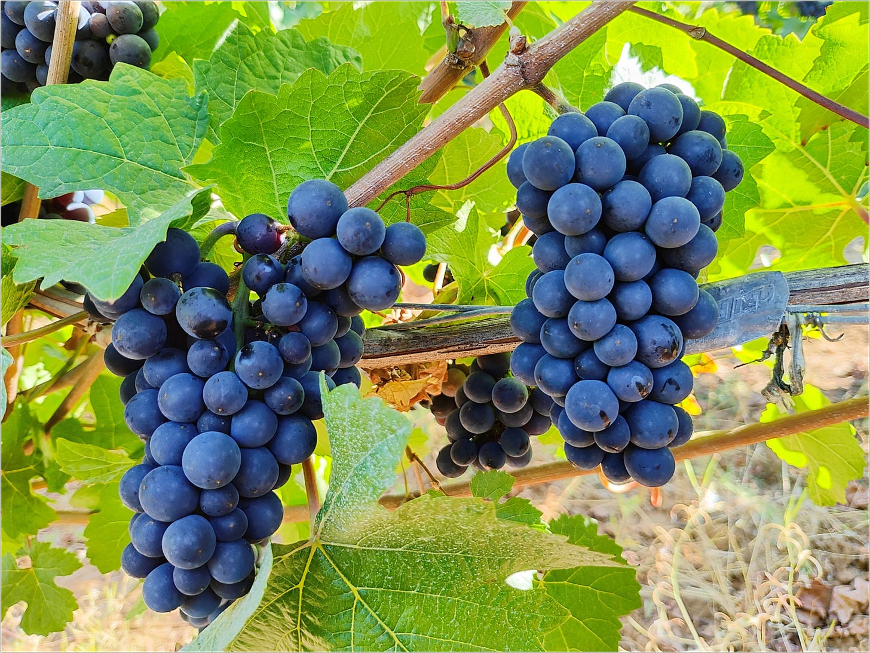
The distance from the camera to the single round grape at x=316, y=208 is 26 centimetres.
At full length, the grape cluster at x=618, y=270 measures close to 12 centimetres.
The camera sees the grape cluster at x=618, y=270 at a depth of 27 centimetres.
